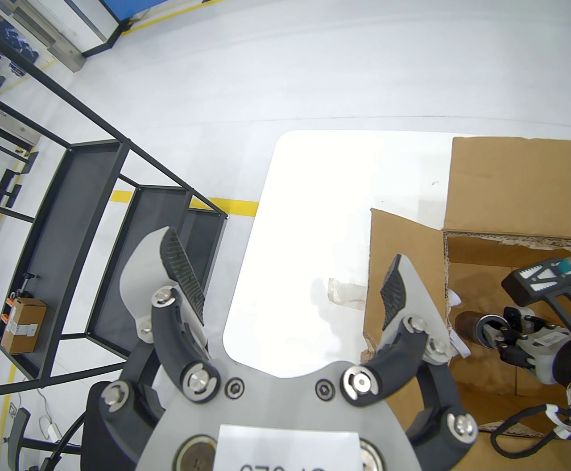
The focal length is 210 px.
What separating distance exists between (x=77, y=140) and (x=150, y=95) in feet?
3.00

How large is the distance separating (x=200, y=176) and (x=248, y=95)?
702 millimetres

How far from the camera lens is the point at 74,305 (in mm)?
1451

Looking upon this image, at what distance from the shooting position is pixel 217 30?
73.86 inches

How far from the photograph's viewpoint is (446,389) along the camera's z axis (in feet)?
0.23

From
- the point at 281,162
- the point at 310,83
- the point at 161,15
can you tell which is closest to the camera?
the point at 281,162

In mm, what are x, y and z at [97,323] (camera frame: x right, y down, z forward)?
(-830, 386, 941)

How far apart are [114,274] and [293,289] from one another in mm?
970

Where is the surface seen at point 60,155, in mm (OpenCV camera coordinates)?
(-2240, -867, 2058)

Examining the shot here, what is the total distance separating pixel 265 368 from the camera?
430 mm

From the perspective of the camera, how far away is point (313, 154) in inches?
21.37

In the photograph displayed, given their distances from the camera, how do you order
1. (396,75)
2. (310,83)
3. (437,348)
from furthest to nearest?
(310,83) > (396,75) > (437,348)

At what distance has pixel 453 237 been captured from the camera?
28.2cm

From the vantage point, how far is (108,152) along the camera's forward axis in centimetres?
70.3

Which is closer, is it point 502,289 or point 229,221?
point 502,289

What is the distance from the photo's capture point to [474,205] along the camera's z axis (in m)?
0.26

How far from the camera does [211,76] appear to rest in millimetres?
1702

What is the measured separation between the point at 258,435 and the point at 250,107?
1746 millimetres

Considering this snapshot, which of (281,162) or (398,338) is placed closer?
(398,338)

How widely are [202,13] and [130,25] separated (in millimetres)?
1283

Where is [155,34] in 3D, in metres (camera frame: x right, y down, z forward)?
(-1.347, -2.280, 2.194)

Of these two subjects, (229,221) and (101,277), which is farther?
(101,277)

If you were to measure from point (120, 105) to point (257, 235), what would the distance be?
240.3 cm
